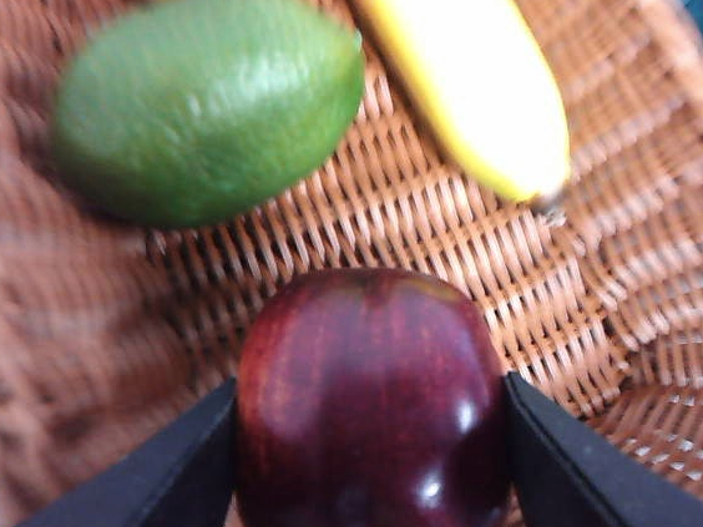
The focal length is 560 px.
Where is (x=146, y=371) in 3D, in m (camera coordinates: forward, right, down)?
(0.151, -0.053, 0.028)

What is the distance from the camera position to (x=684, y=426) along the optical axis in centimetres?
16.1

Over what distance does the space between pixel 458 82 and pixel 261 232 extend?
7.5 centimetres

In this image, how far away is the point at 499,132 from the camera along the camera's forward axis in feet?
0.519

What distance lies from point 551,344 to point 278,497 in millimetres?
119

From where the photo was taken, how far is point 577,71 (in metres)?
0.174

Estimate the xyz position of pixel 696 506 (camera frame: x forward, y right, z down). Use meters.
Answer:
(0.072, 0.045, 0.031)

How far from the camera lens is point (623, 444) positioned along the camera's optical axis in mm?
167

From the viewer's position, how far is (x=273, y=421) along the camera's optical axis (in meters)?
0.102

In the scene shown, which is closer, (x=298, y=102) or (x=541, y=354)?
(x=298, y=102)

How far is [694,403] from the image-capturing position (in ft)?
0.538

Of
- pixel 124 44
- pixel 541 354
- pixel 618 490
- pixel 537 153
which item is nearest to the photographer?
pixel 618 490

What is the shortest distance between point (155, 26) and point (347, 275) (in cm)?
7.5

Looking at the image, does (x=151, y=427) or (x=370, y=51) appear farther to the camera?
(x=370, y=51)

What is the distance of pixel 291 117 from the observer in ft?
0.474

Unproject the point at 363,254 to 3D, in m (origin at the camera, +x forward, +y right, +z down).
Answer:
(0.183, 0.004, -0.003)

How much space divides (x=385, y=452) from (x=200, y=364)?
0.283ft

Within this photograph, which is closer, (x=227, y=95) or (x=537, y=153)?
(x=227, y=95)

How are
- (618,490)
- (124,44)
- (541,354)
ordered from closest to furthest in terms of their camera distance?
(618,490) → (124,44) → (541,354)

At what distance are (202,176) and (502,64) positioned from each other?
0.295 ft

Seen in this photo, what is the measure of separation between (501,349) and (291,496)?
0.105 meters

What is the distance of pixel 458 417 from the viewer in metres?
0.101

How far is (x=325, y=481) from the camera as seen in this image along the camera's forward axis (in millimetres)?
98
